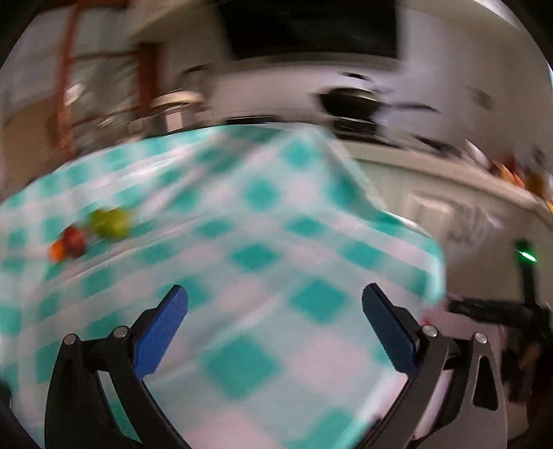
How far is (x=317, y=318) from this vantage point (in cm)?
20.0

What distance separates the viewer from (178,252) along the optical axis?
0.980 feet

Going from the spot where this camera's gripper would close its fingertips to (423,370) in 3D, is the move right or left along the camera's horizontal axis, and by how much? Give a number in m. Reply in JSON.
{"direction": "right", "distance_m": 0.047}

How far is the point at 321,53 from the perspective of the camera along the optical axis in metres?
0.801

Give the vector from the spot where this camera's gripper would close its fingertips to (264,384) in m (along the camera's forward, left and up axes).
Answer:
(0.008, 0.009, -0.093)

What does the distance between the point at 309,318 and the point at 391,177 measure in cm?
48.2

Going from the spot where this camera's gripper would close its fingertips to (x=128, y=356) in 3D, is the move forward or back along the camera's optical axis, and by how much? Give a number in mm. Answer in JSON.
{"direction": "back", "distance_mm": 80}

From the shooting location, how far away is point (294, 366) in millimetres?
154

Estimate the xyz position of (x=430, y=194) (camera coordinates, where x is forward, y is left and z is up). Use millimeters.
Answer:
(487, -443, 93)

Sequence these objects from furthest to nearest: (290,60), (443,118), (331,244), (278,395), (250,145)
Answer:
(290,60) → (443,118) → (250,145) → (331,244) → (278,395)

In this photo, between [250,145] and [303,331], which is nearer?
[303,331]

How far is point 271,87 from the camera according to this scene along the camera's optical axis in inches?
39.41

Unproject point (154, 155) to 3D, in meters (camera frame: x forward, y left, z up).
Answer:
(0.448, 0.301, 0.178)

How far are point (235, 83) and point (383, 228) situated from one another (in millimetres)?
1186

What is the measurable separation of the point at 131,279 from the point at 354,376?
0.288 m

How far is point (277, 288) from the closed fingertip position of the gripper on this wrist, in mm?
114

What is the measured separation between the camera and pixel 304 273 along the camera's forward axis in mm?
261

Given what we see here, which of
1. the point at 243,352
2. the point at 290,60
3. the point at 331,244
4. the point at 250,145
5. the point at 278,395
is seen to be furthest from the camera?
the point at 290,60

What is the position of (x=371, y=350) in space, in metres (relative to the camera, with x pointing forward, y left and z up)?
(0.160, -0.089, -0.115)

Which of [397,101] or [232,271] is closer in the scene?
[232,271]

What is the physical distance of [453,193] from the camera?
0.449 m

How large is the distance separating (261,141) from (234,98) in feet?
2.968

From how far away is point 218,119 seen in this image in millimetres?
1163

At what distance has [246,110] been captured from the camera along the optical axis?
1108mm

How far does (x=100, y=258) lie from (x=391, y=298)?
1.457 feet

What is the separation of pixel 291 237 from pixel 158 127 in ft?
3.330

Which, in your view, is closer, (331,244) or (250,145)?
(331,244)
